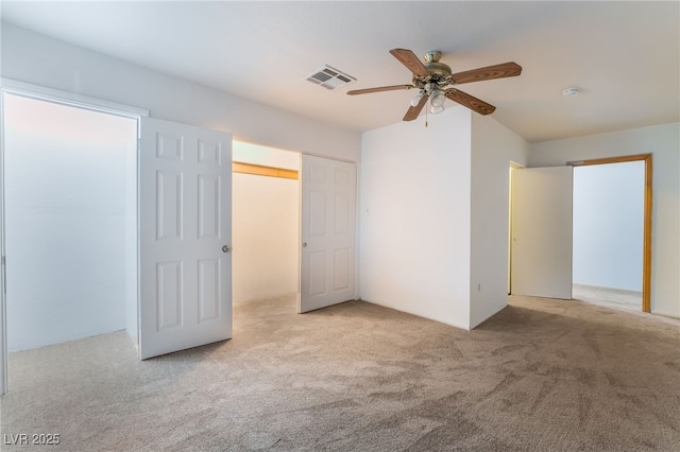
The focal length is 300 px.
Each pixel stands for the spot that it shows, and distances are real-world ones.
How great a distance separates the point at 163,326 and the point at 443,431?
96.6 inches

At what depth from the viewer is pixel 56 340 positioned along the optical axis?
299cm

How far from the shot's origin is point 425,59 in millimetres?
2420

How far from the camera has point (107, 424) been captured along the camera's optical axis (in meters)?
1.84

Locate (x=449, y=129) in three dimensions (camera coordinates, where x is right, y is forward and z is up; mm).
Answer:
(1316, 3627, 1151)

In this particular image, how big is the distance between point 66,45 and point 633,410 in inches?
191

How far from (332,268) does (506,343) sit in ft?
7.68

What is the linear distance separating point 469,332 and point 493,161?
218 centimetres

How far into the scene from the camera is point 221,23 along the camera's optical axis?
6.81 ft

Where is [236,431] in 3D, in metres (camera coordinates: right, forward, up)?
(-0.62, 1.81, -1.23)

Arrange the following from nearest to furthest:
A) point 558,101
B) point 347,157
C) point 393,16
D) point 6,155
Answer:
point 393,16, point 6,155, point 558,101, point 347,157

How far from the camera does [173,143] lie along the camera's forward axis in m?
2.79

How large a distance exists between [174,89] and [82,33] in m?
0.75

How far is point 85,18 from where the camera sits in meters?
2.06

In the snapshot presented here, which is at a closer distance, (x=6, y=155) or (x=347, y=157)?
(x=6, y=155)

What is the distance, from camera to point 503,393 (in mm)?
2203

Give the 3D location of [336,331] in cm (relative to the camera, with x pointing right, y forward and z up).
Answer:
(-4, 341, -119)

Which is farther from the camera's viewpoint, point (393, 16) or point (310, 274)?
point (310, 274)

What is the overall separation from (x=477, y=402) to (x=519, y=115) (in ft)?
11.0

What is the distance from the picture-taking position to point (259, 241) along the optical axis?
4.83m

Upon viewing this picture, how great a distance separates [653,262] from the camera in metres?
4.18

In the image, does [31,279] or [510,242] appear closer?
[31,279]

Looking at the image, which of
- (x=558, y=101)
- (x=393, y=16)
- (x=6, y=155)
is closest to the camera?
(x=393, y=16)
